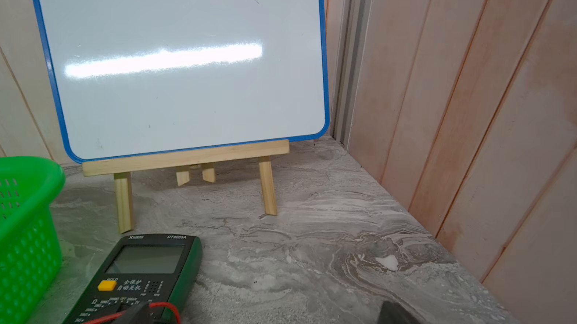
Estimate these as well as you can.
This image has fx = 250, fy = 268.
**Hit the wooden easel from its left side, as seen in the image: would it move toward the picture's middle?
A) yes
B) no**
A) yes

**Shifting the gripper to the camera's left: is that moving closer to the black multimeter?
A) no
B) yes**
B) yes

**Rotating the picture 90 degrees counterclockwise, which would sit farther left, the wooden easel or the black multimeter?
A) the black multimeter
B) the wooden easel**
B) the wooden easel

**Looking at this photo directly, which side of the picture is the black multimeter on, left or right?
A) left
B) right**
A) left

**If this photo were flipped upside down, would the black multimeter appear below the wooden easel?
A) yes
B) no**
B) no

